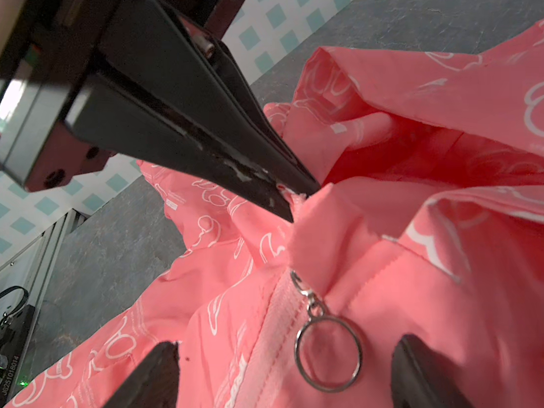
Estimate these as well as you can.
* **end effector advance needed to reach the zipper at (273, 353):** 0.020 m
* **side shift to align with the zipper at (273, 353):** 0.004 m to the left
